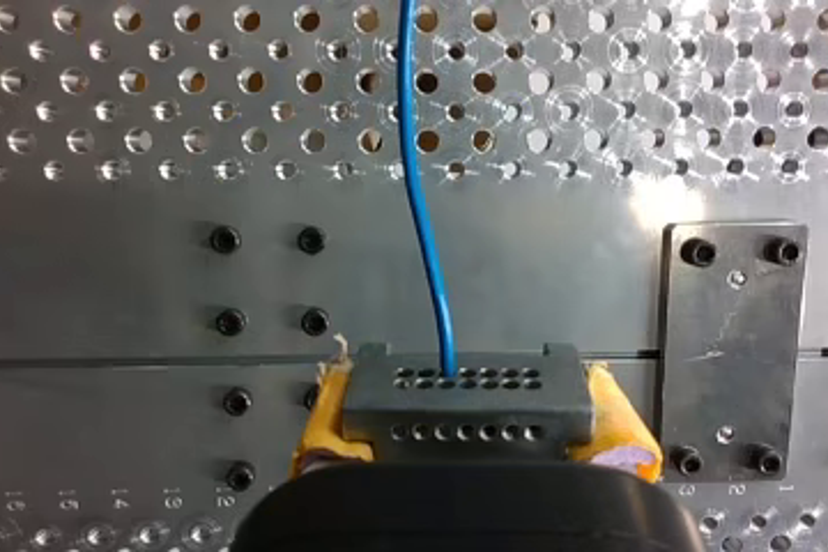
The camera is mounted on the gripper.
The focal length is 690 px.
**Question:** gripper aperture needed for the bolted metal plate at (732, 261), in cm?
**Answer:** 5.0 cm

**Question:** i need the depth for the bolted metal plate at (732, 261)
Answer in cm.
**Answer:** 25.2 cm

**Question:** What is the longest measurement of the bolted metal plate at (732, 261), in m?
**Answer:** 0.099 m

